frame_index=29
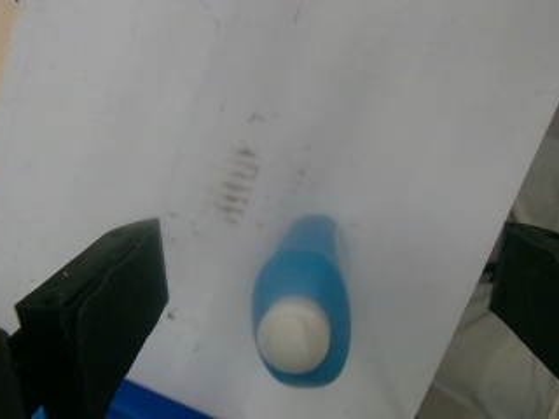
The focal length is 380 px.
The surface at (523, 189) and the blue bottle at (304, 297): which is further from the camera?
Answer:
surface at (523, 189)
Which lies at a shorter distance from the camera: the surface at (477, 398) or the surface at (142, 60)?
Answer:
surface at (142, 60)
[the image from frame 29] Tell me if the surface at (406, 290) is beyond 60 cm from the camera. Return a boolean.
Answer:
False
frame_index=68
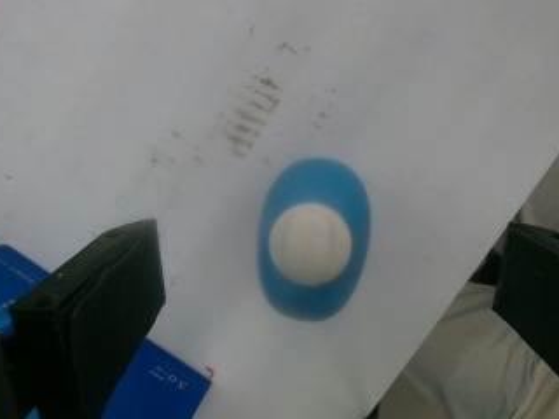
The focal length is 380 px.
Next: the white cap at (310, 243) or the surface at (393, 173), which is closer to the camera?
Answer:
white cap at (310, 243)
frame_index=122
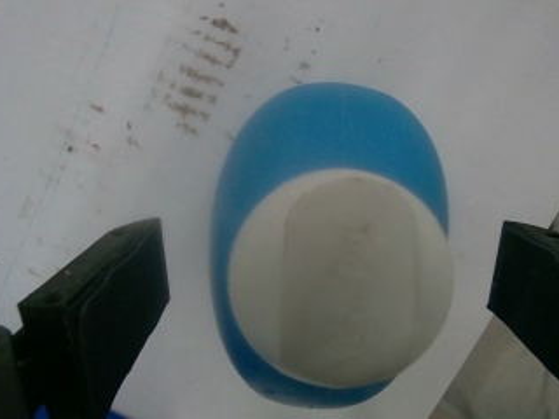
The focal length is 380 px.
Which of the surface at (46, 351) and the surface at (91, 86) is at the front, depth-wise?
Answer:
surface at (46, 351)
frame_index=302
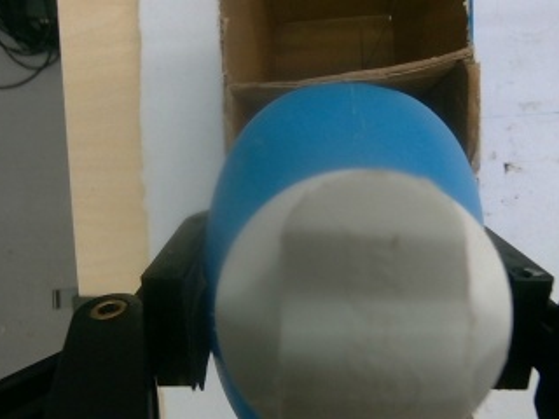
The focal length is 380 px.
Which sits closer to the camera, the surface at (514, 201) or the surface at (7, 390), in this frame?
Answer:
surface at (7, 390)
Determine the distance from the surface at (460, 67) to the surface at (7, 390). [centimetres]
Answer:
16.5
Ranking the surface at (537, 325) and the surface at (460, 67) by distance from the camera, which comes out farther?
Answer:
surface at (460, 67)
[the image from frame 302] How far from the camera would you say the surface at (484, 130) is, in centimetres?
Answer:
29.5
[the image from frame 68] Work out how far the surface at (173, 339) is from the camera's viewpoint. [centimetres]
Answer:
36.4
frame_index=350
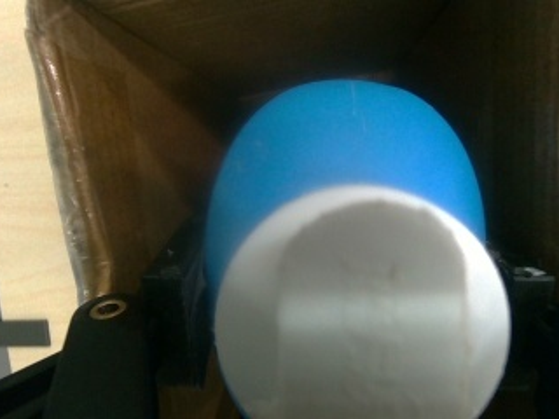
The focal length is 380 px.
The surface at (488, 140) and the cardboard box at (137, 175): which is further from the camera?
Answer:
cardboard box at (137, 175)
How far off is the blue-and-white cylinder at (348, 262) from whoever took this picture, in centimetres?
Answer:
6.0
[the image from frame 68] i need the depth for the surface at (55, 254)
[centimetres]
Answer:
37.2
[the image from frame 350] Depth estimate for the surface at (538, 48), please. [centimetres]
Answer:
6.9
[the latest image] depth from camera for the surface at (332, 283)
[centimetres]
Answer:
6.0
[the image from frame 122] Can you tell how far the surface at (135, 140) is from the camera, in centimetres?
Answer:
24.2
